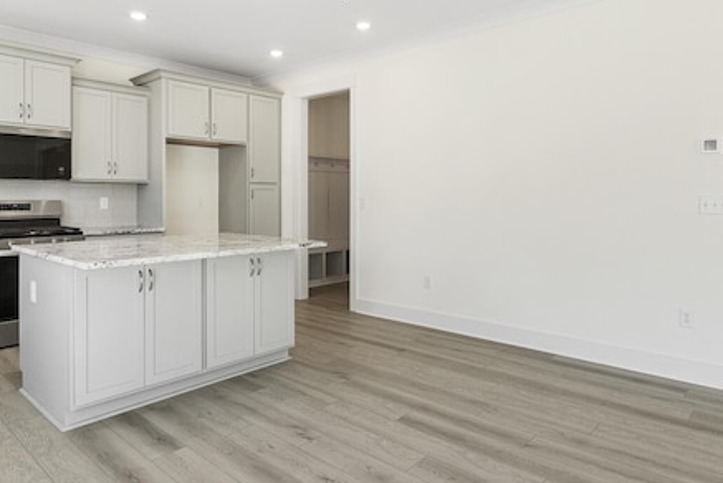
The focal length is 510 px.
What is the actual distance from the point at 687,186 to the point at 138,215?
4.99 m

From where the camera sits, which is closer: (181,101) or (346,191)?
(181,101)

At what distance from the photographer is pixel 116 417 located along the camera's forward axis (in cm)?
289

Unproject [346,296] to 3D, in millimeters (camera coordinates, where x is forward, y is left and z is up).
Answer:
(6241, 186, -654)

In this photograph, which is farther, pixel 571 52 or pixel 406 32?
pixel 406 32

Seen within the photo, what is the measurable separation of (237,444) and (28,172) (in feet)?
11.0

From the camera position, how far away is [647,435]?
2.73 metres

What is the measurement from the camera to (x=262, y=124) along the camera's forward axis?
5.81 metres

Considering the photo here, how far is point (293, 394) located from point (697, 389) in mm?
2539

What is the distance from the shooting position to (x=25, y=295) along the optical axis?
3122 mm

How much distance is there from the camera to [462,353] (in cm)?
408

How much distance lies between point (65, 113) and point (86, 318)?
2.68m

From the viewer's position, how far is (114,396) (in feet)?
9.36

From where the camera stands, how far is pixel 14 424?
2.79 meters

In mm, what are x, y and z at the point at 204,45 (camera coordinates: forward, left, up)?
(4963, 1589, 1987)

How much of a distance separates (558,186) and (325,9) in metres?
2.32

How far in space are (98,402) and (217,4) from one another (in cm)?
296

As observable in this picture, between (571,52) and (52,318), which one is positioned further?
(571,52)

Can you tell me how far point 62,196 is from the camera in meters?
4.91

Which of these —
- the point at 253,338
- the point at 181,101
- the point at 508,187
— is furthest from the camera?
the point at 181,101

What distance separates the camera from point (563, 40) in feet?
12.5

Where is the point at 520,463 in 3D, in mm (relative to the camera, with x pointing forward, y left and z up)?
(2450, -731, -1017)

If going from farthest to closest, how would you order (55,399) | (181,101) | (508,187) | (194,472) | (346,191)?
(346,191) → (181,101) → (508,187) → (55,399) → (194,472)
